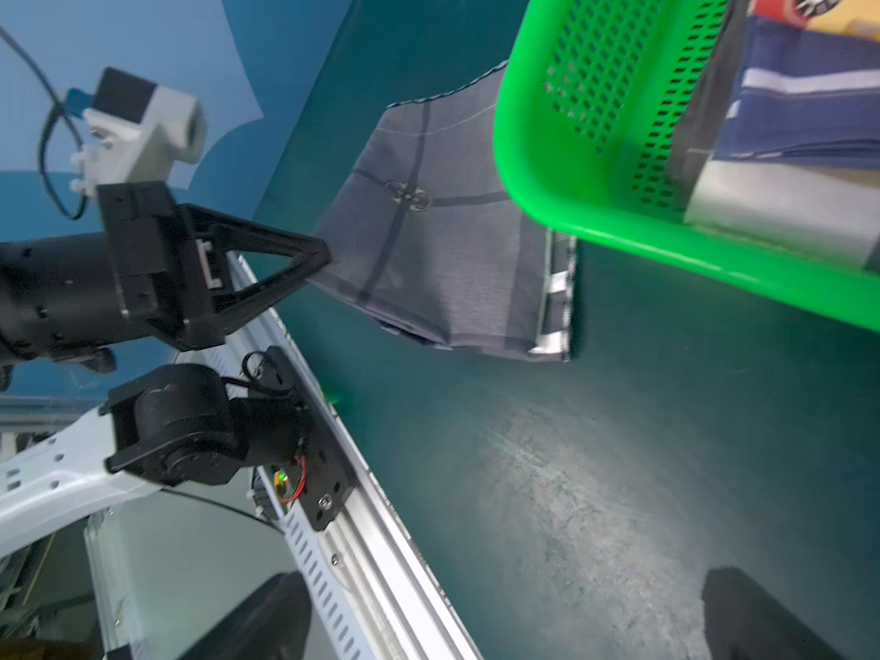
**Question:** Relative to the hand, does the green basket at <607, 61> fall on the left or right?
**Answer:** right

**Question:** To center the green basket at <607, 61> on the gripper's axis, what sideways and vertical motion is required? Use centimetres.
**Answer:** Move the gripper 7 centimetres right and 13 centimetres up.

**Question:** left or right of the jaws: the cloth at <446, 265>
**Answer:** Looks like left.

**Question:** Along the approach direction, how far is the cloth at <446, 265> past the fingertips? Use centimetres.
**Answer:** Approx. 30 centimetres.

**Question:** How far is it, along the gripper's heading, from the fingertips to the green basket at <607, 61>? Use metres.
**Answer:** Roughly 0.25 metres ahead of the tips.

